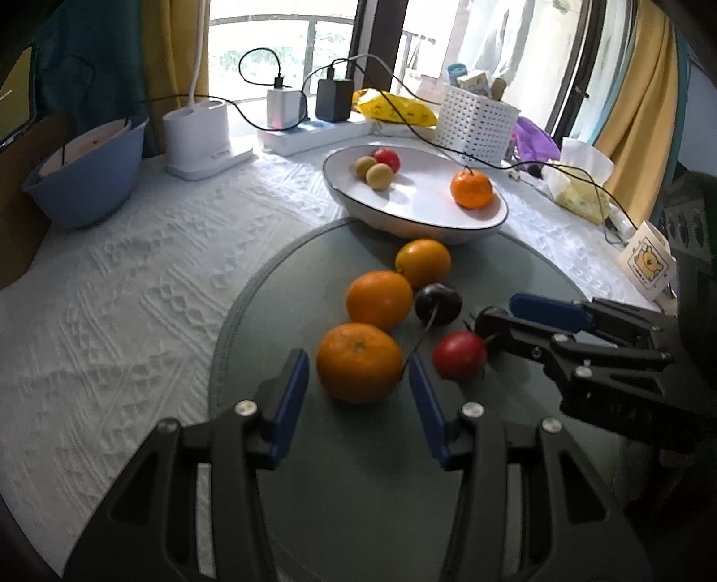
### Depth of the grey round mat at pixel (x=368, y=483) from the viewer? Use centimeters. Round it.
10 cm

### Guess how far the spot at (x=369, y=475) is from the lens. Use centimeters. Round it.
10 cm

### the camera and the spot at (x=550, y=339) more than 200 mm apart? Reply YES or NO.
NO

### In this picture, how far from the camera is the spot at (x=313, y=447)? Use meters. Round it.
0.11 m

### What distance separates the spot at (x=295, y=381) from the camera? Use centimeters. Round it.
10 cm

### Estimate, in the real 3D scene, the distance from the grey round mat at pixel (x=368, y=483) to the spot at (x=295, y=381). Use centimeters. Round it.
6 cm

